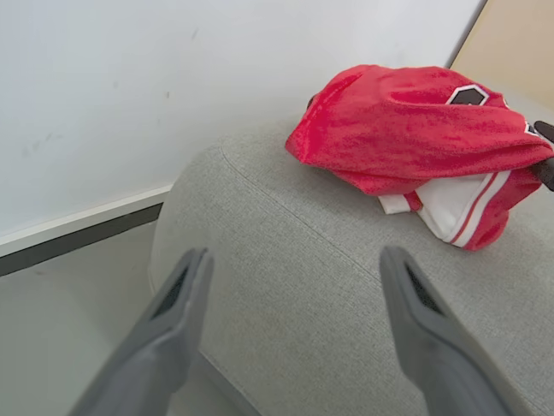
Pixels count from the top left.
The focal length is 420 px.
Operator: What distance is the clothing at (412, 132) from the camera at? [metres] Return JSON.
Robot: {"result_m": 0.346}
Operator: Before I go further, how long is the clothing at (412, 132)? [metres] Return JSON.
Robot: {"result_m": 0.208}
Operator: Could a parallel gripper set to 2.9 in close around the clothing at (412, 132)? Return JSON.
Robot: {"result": false}
